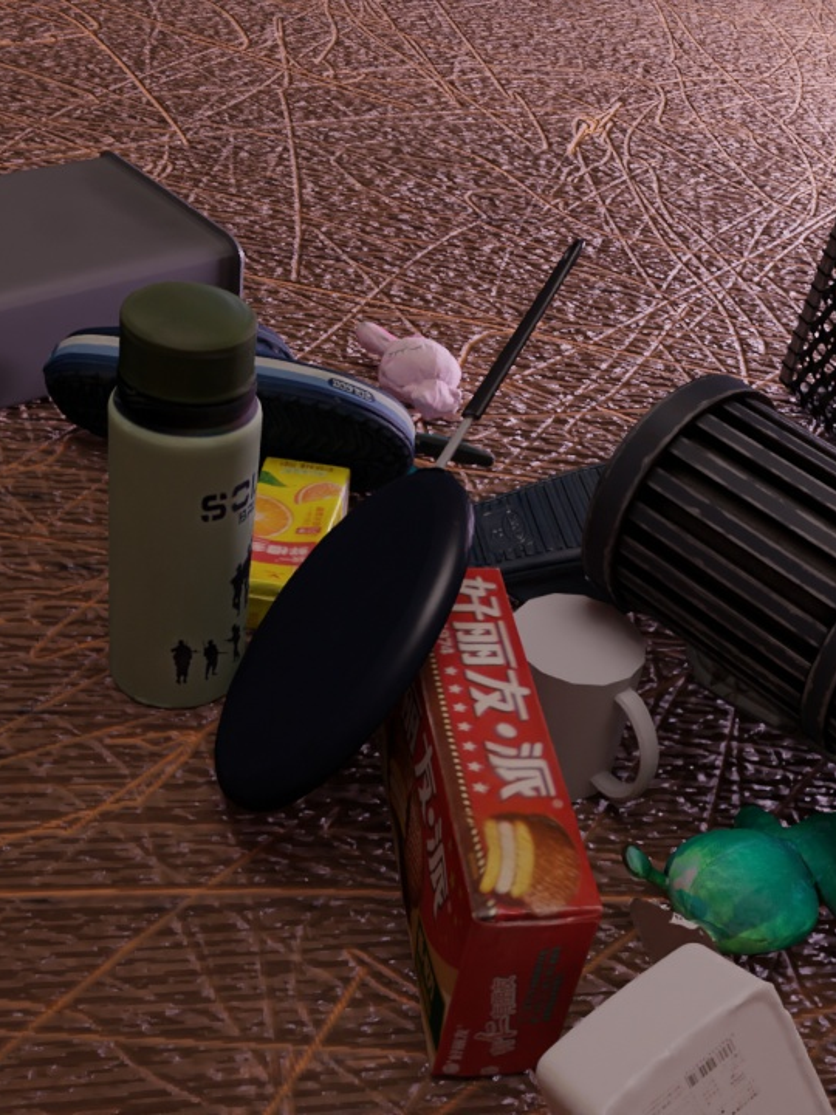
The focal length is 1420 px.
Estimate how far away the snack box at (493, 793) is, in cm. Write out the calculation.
Opposite edges: (464, 578), (541, 1056)
True span: about 23.7 cm
Span in pixels = sqrt((541 - 464)^2 + (1056 - 578)^2) = 484 px
Distance from the camera = focal length * true span / span in pixels = 1420 * 23.7 / 484 = 69.5 cm
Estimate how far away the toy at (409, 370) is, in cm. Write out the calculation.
Opposite edges: (356, 325), (463, 404)
True span: about 10.2 cm
Span in pixels = sqrt((463 - 356)^2 + (404 - 325)^2) = 133 px
Distance from the camera = focal length * true span / span in pixels = 1420 * 10.2 / 133 = 108.9 cm
